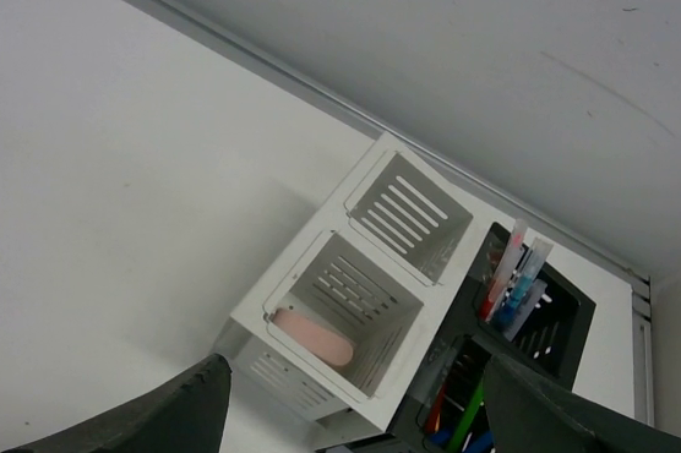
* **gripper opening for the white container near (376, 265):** 10.4 cm
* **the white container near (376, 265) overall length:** 20.0 cm
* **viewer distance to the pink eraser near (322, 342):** 34.1 cm
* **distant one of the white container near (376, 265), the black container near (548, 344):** the black container
